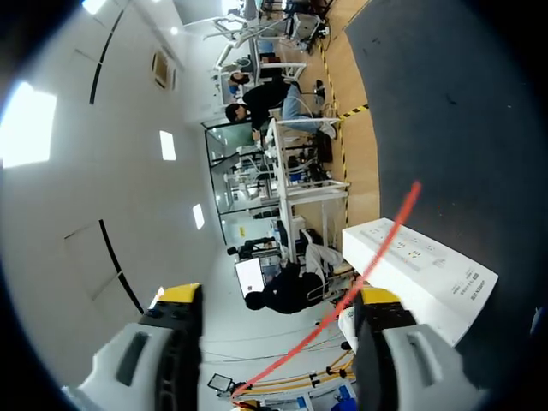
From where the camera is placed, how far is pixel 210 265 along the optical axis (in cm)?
481.1

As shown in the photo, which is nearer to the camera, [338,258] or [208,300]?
[338,258]

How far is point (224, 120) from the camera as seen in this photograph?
16.760 ft

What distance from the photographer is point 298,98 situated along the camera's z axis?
174.8cm

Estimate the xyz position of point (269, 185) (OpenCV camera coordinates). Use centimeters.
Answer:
(-17.0, -44.1, 327.5)

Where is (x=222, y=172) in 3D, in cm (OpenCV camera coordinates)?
(-72.8, -47.8, 222.2)

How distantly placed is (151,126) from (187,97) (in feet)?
6.380

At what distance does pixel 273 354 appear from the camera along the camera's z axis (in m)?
2.031

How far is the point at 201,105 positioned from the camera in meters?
3.764

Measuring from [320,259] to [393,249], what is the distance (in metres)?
1.913

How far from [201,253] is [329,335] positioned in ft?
11.721

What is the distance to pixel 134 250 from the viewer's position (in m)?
1.727

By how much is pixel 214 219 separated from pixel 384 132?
6117mm

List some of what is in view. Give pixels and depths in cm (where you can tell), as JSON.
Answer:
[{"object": "dark mat", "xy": [462, 112]}, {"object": "white block", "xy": [419, 266], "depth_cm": 16.5}]

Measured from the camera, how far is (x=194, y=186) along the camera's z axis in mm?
4541

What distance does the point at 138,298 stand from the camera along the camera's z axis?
4.978ft

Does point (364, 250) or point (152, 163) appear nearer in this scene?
point (364, 250)

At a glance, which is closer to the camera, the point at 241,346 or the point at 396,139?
the point at 396,139
